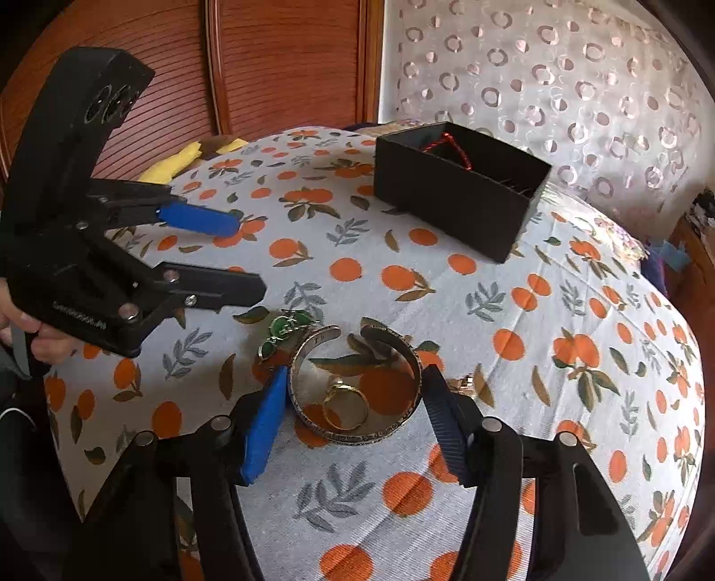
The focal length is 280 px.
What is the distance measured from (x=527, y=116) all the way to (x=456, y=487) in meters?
2.050

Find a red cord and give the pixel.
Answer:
(460, 150)

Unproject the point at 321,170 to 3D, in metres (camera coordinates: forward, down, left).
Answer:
(0.268, -0.139, 0.036)

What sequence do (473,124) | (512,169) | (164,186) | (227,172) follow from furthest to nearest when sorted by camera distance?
1. (473,124)
2. (227,172)
3. (512,169)
4. (164,186)

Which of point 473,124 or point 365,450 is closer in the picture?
point 365,450

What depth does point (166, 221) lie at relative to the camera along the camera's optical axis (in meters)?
0.148

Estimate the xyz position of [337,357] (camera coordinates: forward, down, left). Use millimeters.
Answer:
(135, 28, 9)

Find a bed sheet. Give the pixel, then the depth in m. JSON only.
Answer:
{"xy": [559, 277], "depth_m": 0.175}

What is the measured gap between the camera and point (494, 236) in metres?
0.170

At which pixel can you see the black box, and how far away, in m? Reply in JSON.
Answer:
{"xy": [460, 188], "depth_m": 0.166}

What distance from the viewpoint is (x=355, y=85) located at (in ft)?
3.191

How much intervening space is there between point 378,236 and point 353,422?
13.1 centimetres

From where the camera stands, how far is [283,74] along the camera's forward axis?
0.698 metres

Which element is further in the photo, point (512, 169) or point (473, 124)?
point (473, 124)

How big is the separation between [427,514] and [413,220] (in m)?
0.198

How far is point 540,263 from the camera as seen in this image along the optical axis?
18.5 cm

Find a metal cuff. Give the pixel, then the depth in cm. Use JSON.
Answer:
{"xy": [358, 385], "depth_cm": 12.6}

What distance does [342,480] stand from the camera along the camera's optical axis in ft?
0.321

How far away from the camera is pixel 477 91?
4.406 feet

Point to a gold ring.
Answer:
[346, 405]

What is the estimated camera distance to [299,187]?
0.245 meters

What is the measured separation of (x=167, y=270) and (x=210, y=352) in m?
0.059
